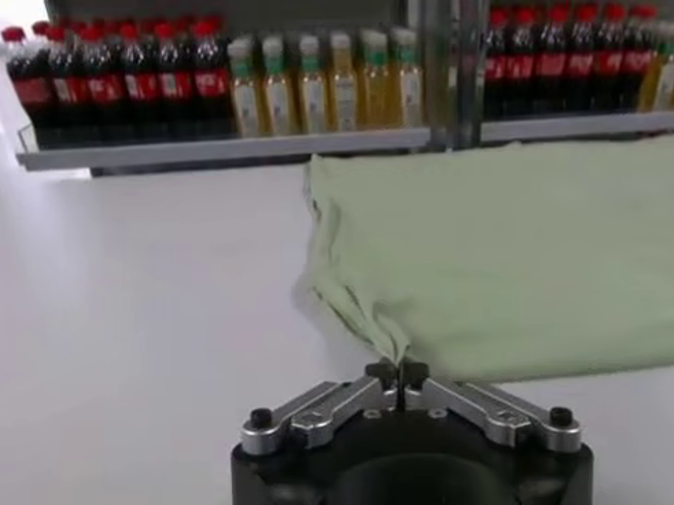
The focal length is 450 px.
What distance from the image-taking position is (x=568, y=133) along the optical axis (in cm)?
104.1

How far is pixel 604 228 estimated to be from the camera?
37.1 cm

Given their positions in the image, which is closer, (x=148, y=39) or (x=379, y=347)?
(x=379, y=347)

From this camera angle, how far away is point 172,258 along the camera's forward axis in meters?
0.369

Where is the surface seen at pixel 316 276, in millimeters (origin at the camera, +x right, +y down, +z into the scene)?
(-14, 17, 325)

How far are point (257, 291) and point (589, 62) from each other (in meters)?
1.035

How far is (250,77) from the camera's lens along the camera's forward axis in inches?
38.65

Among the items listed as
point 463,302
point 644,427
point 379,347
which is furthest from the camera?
point 463,302

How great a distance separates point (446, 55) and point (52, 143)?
2.794ft

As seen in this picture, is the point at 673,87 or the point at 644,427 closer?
the point at 644,427

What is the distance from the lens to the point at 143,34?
0.971 meters

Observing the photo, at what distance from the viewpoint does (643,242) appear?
0.347 meters

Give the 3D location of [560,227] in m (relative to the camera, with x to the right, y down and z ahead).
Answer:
(0.194, -0.022, 0.379)

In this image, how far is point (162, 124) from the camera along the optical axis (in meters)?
1.010

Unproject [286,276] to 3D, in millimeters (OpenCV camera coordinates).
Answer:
(-36, 18, 335)

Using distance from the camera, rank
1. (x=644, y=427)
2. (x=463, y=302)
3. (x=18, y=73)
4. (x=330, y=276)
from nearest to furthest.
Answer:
(x=644, y=427), (x=463, y=302), (x=330, y=276), (x=18, y=73)

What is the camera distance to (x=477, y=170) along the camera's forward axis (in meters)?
0.510

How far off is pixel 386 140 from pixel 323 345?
82.5 cm

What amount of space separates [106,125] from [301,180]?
2.267 feet

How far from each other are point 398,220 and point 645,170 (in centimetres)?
30.3

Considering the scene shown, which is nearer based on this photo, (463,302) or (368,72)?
(463,302)

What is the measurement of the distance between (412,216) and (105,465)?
0.302 meters

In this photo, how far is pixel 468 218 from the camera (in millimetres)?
404
